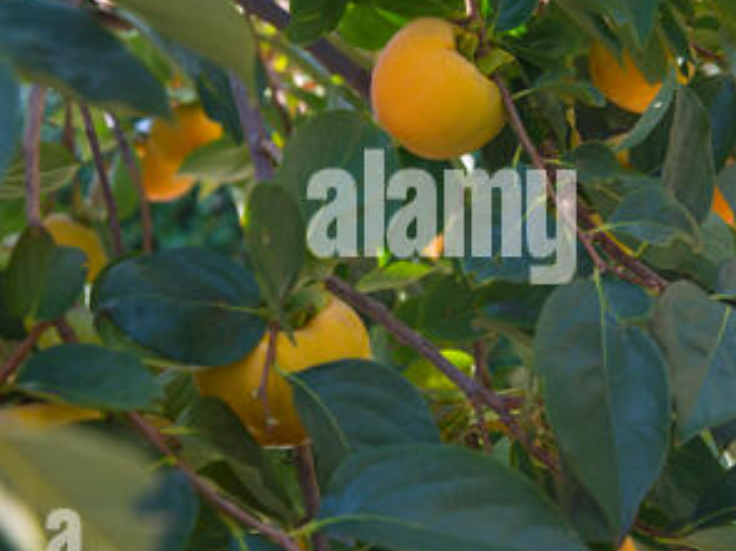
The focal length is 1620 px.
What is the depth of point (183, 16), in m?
0.61
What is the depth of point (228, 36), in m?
0.61
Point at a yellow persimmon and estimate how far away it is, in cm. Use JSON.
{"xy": [288, 357], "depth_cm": 80.7}
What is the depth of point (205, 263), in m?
0.77
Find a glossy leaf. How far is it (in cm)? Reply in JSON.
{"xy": [450, 509], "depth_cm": 66.9}
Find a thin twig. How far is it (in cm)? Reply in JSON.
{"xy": [248, 517], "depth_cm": 67.9}
